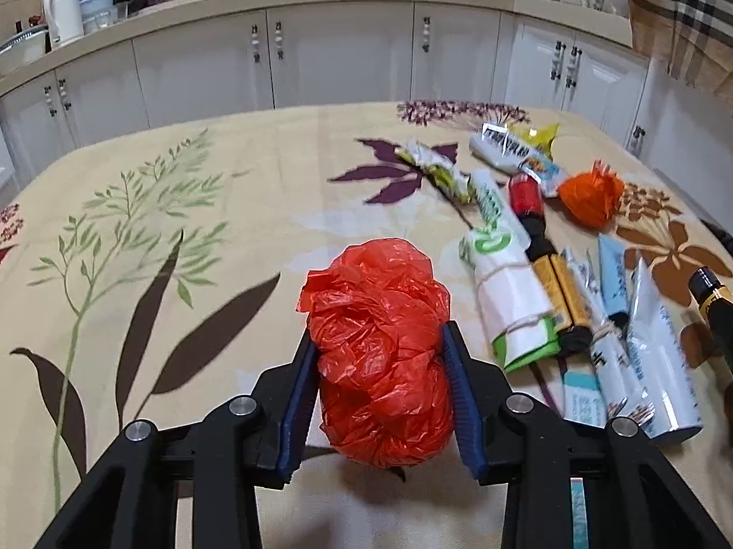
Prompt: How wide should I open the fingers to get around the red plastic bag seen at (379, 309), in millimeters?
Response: 37mm.

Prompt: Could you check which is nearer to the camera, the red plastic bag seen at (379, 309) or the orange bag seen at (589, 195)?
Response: The red plastic bag.

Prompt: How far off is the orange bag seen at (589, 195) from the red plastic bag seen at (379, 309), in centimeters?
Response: 19.1cm.

